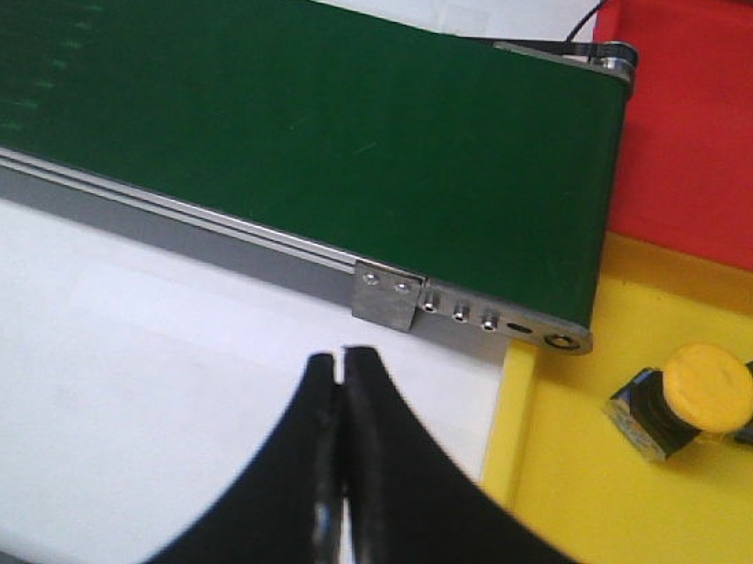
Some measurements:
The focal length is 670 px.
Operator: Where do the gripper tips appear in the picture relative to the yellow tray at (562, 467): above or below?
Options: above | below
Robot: above
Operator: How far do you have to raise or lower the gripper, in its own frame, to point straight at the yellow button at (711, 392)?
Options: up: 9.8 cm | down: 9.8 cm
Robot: down: 9.8 cm
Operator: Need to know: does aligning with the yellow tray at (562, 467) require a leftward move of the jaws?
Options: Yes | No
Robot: No
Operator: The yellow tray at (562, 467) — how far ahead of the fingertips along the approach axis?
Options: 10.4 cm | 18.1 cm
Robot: 18.1 cm
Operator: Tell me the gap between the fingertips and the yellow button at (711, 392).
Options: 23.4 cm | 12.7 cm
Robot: 23.4 cm
